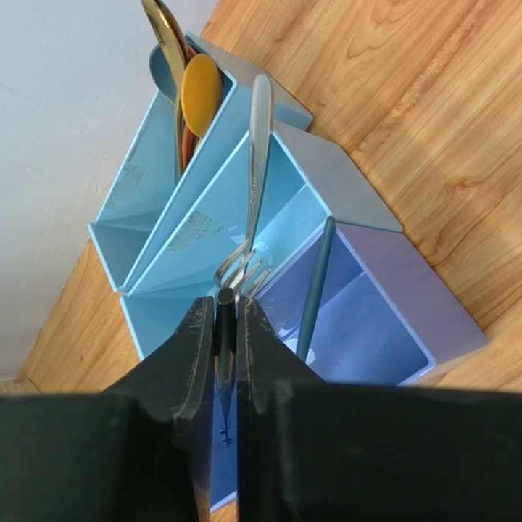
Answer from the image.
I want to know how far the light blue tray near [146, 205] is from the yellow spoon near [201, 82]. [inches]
About 5.7 inches.

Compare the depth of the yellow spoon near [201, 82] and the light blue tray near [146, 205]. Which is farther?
That's the light blue tray.

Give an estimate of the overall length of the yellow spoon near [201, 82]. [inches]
1.7 inches or so.

